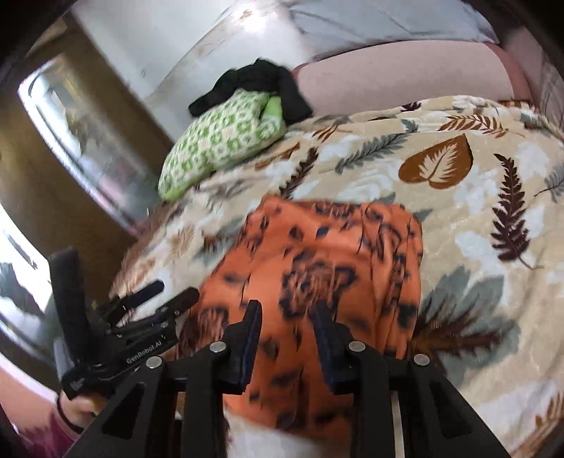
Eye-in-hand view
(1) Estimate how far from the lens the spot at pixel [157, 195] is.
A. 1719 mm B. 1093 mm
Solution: B
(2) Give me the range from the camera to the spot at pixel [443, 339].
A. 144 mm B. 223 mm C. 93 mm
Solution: A
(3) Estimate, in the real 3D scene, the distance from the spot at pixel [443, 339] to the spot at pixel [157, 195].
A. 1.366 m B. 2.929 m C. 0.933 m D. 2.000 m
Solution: A
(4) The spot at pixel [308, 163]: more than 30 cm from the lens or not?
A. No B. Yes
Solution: B
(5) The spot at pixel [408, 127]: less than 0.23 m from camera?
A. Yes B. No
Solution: B
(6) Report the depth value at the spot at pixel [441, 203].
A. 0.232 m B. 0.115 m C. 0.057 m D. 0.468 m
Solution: A
